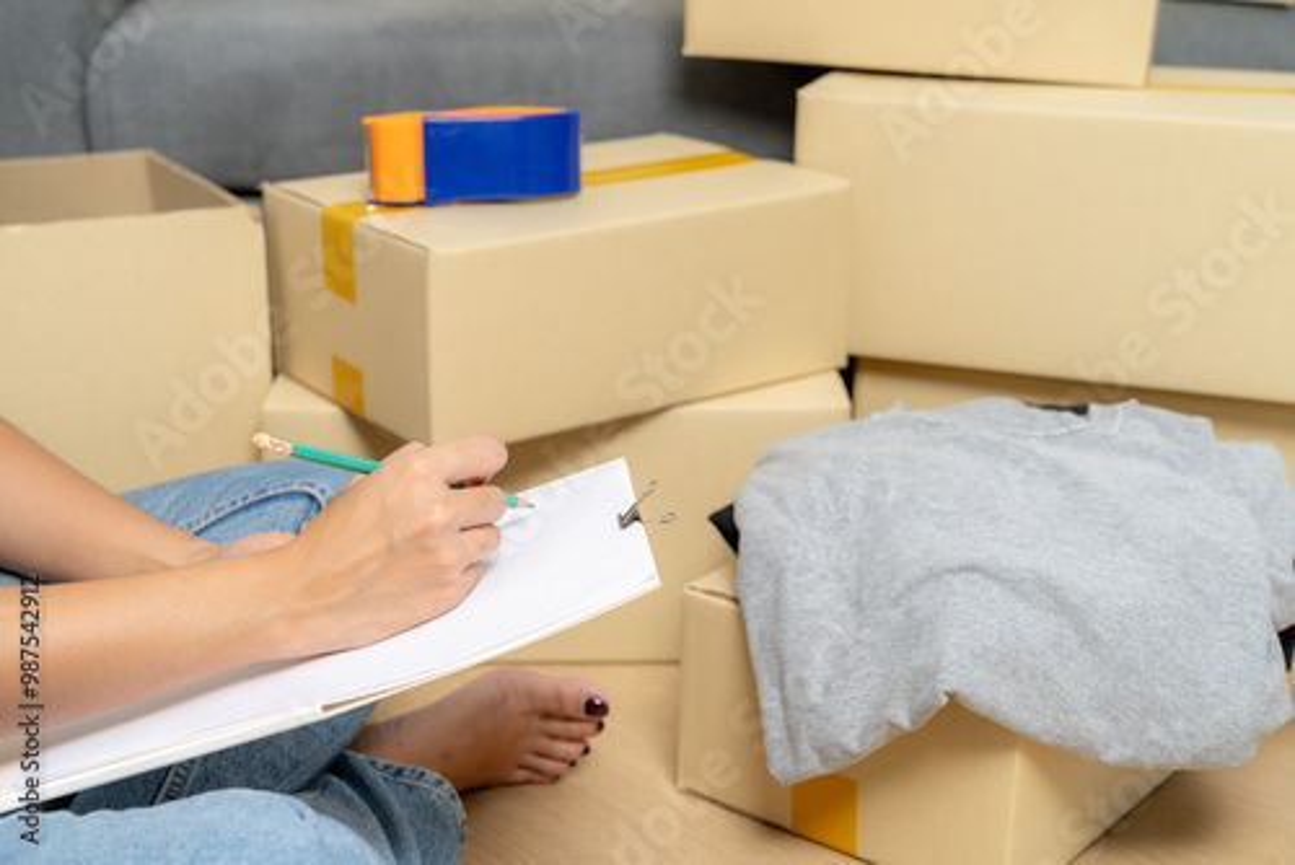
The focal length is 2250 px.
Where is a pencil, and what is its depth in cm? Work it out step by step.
Position in the image: (340, 459)
Endpoints: (252, 438), (532, 506)
Size in pixels = √((532 - 252)² + (506 - 438)²) = 288 px
Physical size ≈ 16.1 cm
Distance = focal length × physical size / size in pixels = 2250 × 16.1 / 288 = 125.8 cm
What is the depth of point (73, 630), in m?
1.12
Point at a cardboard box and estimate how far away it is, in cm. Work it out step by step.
Position in the image: (651, 451)
Endpoints: (268, 426), (843, 420)
Size in pixels = √((843 - 268)² + (426 - 420)²) = 575 px
Physical size ≈ 42.6 cm
Distance = focal length × physical size / size in pixels = 2250 × 42.6 / 575 = 166.7 cm
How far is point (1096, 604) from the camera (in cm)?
135.5
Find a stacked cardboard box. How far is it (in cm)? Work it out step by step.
Position in the image: (576, 337)
Endpoints: (275, 322), (840, 348)
Size in pixels = √((840 - 275)² + (348 - 322)²) = 566 px
Physical size ≈ 40.9 cm
Distance = focal length × physical size / size in pixels = 2250 × 40.9 / 566 = 162.6 cm
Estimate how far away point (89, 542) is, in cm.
129.8
